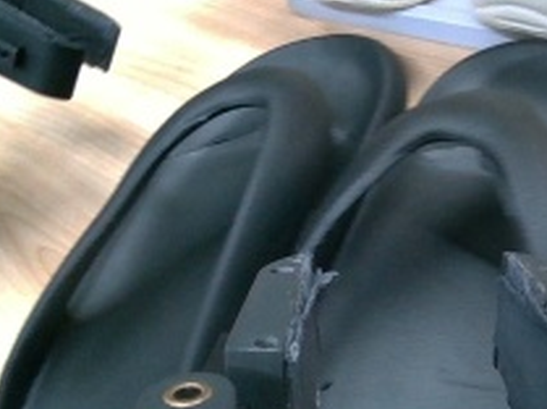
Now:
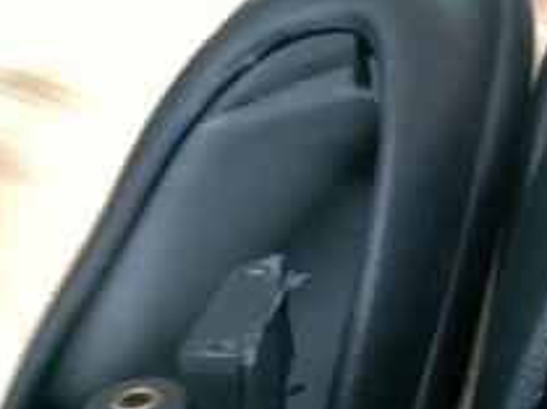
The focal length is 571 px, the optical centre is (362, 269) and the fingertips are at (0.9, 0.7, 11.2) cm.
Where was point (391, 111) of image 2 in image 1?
[262, 161]
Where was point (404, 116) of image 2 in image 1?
[269, 164]
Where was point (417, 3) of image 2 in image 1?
[297, 94]
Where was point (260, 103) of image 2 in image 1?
[231, 142]
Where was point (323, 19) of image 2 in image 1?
[247, 99]
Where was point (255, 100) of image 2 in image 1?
[228, 140]
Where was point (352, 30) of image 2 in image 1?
[262, 107]
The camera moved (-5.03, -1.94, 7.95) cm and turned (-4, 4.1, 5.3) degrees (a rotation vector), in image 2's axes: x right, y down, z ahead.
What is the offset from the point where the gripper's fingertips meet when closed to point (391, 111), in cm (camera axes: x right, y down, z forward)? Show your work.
Match in image 1: (262, 161)
Lens distortion: small
With the camera's turn undone = (262, 161) rotated by (4, -4.1, -5.3) degrees = (206, 129)
Parallax in x = 206 − 391 = -185 px
Pixels from centre = 206 − 362 = -156 px
Depth = (focal length × move right − pixels from centre × move ahead) ÷ parallax = (571 × (-5.03) − (-156) × 7.95) ÷ (-185) = (-2872.13 − (-1240.2)) ÷ (-185) = -1631.93 ÷ (-185) = 8.8 cm
Right of the camera = (x − centre x) × depth ÷ focal length = (391 − 362) × 8.8 ÷ 571 = 0.4 cm
Down from the camera = (y − centre y) × depth ÷ focal length = (111 − 269) × 8.8 ÷ 571 = -2.4 cm
Offset = (right, down, depth) − fingertips = (0.4, -2.4, 8.8) − (0.9, 0.7, 11.2) = (-0.5, -3.1, -2.4) cm
Is that point where the fingertips would close? no
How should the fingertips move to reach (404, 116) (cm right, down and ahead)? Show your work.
Match in image 1: (269, 164)
Lens distortion: small
With the camera's turn undone = (269, 164) rotated by (4, -4.1, -5.3) degrees = (213, 132)
Parallax in x = 213 − 404 = -191 px
Pixels from centre = 213 − 362 = -149 px
Depth = (focal length × move right − pixels from centre × move ahead) ÷ parallax = (571 × (-5.03) − (-149) × 7.95) ÷ (-191) = (-2872.13 − (-1184.55)) ÷ (-191) = -1687.58 ÷ (-191) = 8.8 cm
Right of the camera = (x − centre x) × depth ÷ focal length = (404 − 362) × 8.8 ÷ 571 = 0.6 cm
Down from the camera = (y − centre y) × depth ÷ focal length = (116 − 269) × 8.8 ÷ 571 = -2.4 cm
Offset = (right, down, depth) − fingertips = (0.6, -2.4, 8.8) − (0.9, 0.7, 11.2) = (-0.3, -3.1, -2.4) cm
Is that point where the fingertips would close? no
